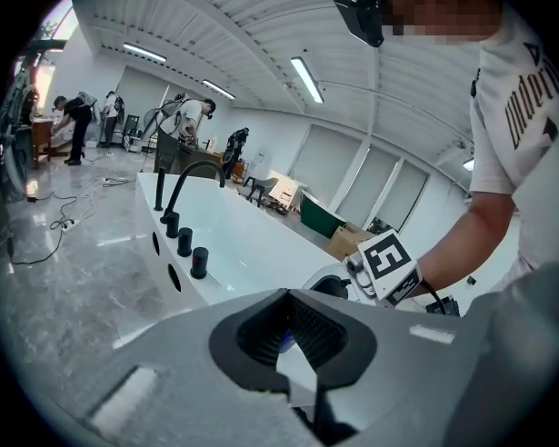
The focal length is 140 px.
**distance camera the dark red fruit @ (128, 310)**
Not in this picture

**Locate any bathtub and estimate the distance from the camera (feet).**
(238, 253), 3.8 feet

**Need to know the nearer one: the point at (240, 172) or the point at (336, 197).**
The point at (336, 197)

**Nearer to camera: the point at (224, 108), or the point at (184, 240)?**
The point at (184, 240)

